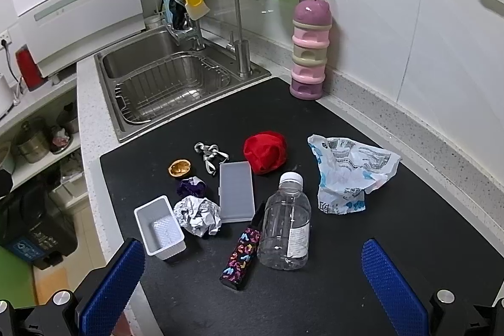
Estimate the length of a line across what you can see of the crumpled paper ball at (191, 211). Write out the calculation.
Physical span ≈ 6.6 cm
Edge pixels: (175, 204), (220, 226)
Span in pixels = √((220 - 175)² + (226 - 204)²) = 50 px
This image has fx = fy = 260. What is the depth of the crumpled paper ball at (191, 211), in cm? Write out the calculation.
Distance from the camera = focal length × physical span / span in pixels = 260 × 6.6 / 50 = 34.3 cm
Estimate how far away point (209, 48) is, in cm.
79.2
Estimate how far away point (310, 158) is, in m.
0.435
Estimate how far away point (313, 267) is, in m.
0.310
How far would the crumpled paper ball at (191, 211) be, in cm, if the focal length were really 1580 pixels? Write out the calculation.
Distance from the camera = focal length × physical span / span in pixels = 1580 × 6.6 / 50 = 208.6 cm
